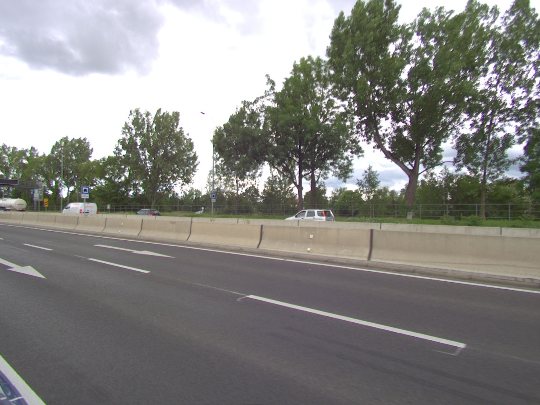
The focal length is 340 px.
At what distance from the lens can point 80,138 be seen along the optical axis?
239ft

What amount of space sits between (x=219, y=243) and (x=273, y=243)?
2.26 metres

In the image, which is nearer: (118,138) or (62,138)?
(118,138)

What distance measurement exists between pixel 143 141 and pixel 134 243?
45.0m

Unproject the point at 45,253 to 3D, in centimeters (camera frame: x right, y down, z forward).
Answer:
(-683, 152, 993)

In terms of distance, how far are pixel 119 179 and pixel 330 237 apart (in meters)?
61.7

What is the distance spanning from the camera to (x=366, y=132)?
110 feet

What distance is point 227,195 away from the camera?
50.9m

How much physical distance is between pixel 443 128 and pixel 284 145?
43.3 feet

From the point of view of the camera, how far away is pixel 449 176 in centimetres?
3202

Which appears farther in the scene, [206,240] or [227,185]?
[227,185]

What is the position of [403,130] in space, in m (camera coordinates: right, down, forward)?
(12.26, -6.43, 31.58)

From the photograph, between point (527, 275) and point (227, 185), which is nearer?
point (527, 275)

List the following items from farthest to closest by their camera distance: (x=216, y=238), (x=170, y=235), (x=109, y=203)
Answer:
(x=109, y=203)
(x=170, y=235)
(x=216, y=238)

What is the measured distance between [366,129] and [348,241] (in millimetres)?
27492

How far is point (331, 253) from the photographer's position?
879 centimetres

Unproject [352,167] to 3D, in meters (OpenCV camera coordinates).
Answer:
(8.91, -3.72, 36.92)

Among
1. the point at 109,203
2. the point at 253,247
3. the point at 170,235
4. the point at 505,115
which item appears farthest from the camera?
the point at 109,203

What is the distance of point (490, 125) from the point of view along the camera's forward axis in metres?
27.1

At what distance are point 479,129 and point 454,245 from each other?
26293 mm

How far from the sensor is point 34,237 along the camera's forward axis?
595 inches

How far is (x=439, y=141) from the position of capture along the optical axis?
30.1 meters

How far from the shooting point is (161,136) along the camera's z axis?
5177 cm
